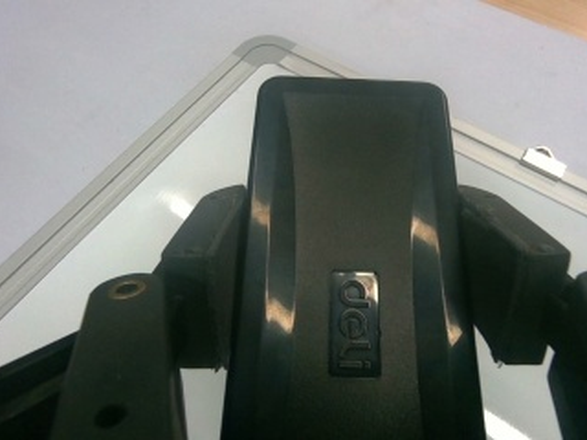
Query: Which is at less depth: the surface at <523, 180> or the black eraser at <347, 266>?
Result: the black eraser at <347, 266>
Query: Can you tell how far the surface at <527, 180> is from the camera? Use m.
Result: 0.172 metres
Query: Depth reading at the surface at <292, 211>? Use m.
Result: 0.082 metres
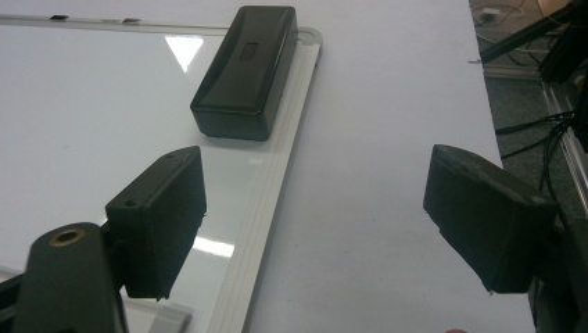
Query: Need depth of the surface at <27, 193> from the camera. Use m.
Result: 0.209 metres
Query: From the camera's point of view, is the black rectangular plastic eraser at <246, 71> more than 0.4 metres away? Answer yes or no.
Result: no
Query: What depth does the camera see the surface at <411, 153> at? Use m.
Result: 0.207 metres
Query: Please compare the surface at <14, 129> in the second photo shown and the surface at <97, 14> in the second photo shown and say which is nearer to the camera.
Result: the surface at <14, 129> in the second photo shown
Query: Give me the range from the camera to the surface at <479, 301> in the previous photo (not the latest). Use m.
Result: 0.075 metres
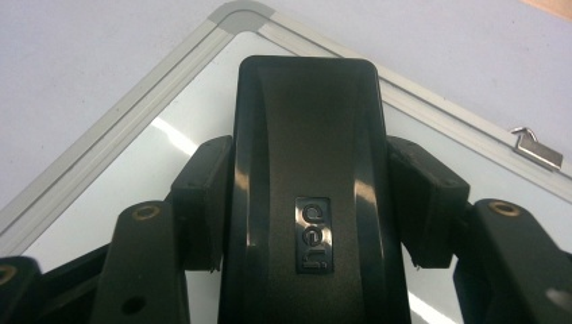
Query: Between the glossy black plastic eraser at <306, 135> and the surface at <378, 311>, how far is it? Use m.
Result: 0.048 metres
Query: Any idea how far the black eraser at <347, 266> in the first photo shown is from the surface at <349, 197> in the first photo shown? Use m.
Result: 0.015 metres
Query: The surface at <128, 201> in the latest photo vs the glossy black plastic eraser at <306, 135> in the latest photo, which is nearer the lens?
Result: the glossy black plastic eraser at <306, 135> in the latest photo
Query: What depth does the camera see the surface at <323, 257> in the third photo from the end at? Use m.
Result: 0.077 metres
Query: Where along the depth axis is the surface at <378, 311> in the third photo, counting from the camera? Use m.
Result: 0.068 metres
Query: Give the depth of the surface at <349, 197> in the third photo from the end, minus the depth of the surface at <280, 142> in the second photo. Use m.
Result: -0.129 metres
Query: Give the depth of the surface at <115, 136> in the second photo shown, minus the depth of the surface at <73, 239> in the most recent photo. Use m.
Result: 0.127 metres
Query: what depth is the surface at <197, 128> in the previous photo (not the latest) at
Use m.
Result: 0.230 metres
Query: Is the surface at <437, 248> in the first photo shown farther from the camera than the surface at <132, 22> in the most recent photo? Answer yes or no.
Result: no
